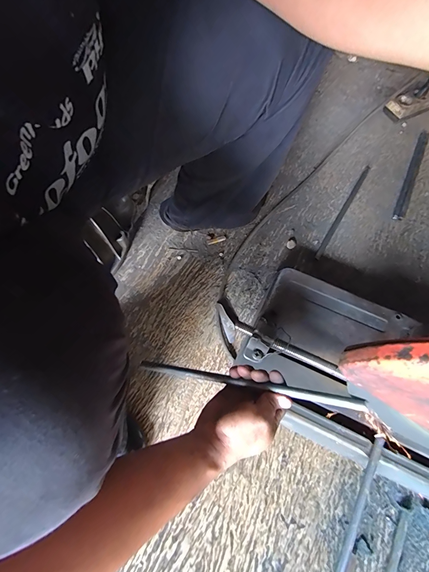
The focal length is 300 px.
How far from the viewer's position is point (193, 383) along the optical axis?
54.9 cm

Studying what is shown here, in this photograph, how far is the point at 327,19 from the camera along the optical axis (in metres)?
0.213

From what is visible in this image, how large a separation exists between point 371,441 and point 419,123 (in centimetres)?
81.6

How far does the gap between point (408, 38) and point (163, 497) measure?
1.276 feet

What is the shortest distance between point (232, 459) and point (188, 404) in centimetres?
22.2

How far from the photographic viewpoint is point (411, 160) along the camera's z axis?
75.4 centimetres

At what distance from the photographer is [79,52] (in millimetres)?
187

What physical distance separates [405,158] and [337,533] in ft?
2.682

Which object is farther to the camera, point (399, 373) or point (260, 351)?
point (260, 351)

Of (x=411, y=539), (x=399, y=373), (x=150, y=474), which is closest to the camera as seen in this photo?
(x=399, y=373)

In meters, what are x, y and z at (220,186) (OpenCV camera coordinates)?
(0.010, -0.161, 0.487)

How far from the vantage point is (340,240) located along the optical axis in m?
0.671

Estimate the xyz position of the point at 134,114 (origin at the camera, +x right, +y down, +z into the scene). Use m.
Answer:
(-0.088, -0.189, 0.332)

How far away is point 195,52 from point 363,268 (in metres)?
0.520

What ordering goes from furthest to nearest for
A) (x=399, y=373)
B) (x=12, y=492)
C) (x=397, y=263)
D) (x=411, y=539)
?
(x=397, y=263)
(x=411, y=539)
(x=399, y=373)
(x=12, y=492)

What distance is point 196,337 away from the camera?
58.4 centimetres

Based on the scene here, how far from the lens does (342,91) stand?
0.861m

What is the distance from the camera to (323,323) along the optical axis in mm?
529

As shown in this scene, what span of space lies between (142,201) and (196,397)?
1.493 ft

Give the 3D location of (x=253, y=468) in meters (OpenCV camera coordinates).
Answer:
(0.064, 0.302, 0.496)

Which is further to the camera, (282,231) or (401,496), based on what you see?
(282,231)

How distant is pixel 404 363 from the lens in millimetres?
193
